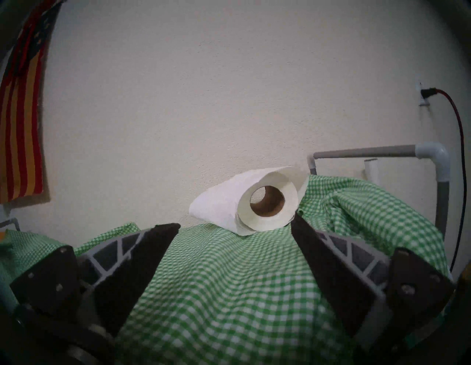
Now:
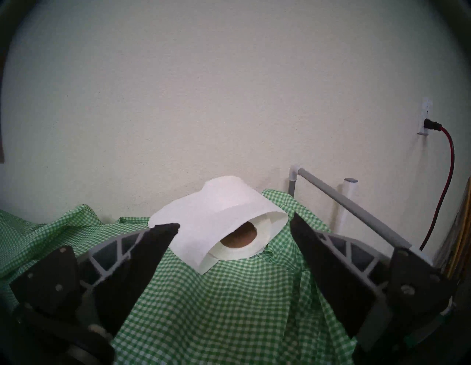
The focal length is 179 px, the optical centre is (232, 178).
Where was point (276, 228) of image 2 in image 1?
[301, 192]
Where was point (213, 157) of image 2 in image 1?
[237, 165]
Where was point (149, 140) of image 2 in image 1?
[182, 161]
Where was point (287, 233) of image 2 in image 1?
[314, 197]
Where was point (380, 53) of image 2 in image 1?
[356, 48]
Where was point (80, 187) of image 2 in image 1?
[126, 211]
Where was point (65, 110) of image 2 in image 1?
[112, 147]
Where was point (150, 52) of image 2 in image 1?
[175, 94]
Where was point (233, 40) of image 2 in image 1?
[234, 72]
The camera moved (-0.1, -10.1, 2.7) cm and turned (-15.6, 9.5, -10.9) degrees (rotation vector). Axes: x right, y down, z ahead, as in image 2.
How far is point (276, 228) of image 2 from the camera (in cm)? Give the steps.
Match in image 1: (301, 192)
Lens distortion: small
Without the rotation = (301, 192) rotated by (15.6, -9.5, 10.9) degrees = (270, 153)
Shift in y = 153 - 228 = -75 px
Pixels from centre = 153 - 178 = -25 px
Depth = (focal length * move down - pixels from centre * move ahead) / shift = (179 * (-10.1) - (-25) * 2.7) / (-75) = (-1807.9 - (-67.5)) / (-75) = -1740.4 / (-75) = 23.2 cm
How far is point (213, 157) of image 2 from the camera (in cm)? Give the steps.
Match in image 1: (237, 165)
Lens distortion: small
Without the rotation = (237, 165) rotated by (15.6, -9.5, 10.9) degrees = (214, 112)
Shift in y = 112 - 157 = -45 px
Pixels from centre = 112 - 178 = -66 px
Depth = (focal length * move down - pixels from centre * move ahead) / shift = (179 * (-10.1) - (-66) * 2.7) / (-45) = (-1807.9 - (-178.2)) / (-45) = -1629.7 / (-45) = 36.2 cm
